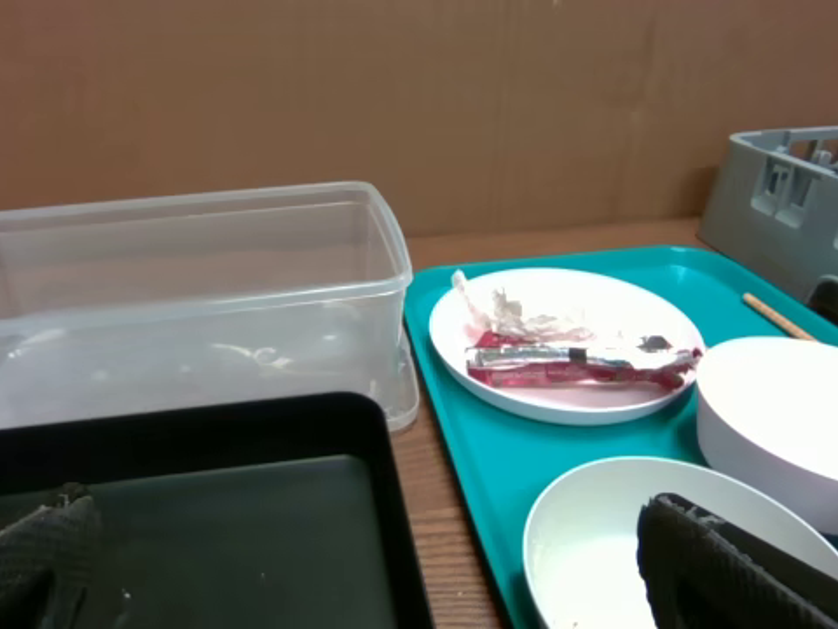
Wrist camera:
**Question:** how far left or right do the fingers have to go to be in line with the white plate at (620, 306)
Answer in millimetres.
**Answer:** 197 right

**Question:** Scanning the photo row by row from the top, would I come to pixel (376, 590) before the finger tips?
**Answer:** no

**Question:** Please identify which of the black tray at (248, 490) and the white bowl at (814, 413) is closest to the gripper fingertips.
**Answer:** black tray

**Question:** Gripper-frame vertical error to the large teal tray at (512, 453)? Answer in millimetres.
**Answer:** 145 down

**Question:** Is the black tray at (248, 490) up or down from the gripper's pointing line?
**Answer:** down

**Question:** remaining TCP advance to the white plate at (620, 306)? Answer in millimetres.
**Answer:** 336

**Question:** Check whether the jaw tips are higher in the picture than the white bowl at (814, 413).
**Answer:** no

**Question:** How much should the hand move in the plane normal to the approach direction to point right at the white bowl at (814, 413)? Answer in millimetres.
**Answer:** 255 right, 120 down

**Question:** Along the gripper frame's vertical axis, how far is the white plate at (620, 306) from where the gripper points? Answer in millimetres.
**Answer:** 118 down

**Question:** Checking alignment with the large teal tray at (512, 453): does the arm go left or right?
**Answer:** right

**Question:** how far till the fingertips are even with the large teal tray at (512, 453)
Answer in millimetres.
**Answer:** 192

